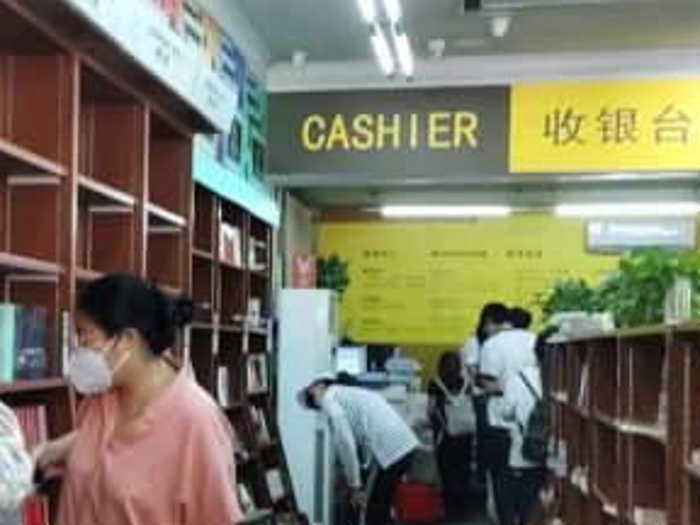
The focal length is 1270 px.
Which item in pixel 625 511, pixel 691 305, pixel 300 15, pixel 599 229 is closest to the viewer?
pixel 625 511

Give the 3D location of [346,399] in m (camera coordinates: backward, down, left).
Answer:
(-7.34, 0.79, 0.03)

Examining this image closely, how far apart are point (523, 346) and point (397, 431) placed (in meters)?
2.01

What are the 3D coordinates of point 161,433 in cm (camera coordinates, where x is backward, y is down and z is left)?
(-278, 38, 42)

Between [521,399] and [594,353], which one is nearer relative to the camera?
[594,353]

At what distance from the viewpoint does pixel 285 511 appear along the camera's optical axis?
28.4ft

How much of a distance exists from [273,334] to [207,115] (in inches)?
148

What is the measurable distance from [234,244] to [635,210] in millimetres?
6735

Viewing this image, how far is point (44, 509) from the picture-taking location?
4.22m

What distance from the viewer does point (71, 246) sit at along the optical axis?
4338 mm

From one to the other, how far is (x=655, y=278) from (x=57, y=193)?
2.48 metres

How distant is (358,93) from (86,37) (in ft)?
14.9

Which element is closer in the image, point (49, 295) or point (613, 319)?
point (49, 295)

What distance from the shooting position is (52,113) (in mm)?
4456

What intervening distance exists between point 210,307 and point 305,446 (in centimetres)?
268

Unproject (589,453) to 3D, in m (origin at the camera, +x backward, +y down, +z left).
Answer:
(-5.15, 0.75, -0.92)

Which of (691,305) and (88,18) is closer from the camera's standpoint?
(88,18)

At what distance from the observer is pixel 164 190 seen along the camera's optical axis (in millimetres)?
6111

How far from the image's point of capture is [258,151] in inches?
345

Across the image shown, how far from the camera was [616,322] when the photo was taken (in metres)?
5.71

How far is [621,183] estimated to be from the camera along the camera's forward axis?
12.7 meters

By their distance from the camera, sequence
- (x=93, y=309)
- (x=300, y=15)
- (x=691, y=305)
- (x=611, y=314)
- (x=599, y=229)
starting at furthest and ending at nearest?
1. (x=599, y=229)
2. (x=300, y=15)
3. (x=611, y=314)
4. (x=691, y=305)
5. (x=93, y=309)

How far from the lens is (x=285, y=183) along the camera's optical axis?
30.6ft
